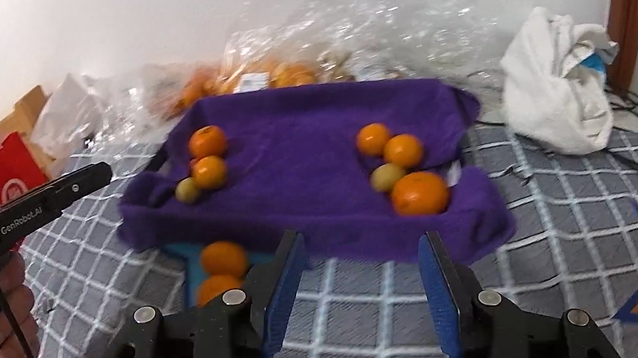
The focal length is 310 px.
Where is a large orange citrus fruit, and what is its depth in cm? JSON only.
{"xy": [372, 139], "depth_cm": 29.0}
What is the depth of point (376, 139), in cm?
29.0
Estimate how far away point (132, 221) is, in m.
0.232
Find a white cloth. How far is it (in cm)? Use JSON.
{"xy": [556, 103], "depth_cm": 24.9}
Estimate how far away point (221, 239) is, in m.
0.230
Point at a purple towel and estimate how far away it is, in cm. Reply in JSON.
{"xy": [294, 164], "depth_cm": 31.1}
